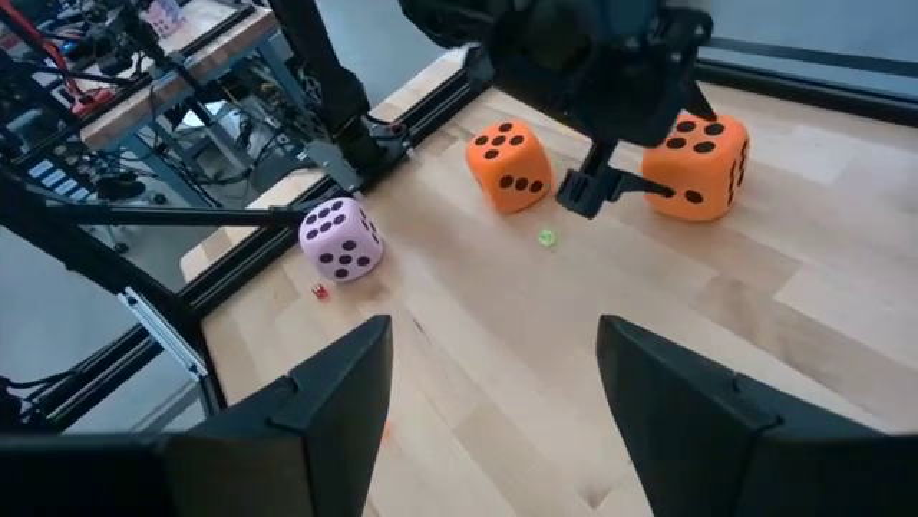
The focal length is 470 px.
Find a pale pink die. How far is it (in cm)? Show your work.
Position in the image: (339, 237)
Edge pixels: (316, 207), (364, 275)
Size in the image = √((364 - 316)² + (275 - 207)²) = 83 px
Real size ≈ 10.6 cm
Distance from the camera = focal length · real size / size in the image = 470 · 10.6 / 83 = 60.0 cm
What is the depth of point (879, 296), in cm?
37.1
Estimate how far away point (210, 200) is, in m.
1.846
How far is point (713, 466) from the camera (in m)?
0.067
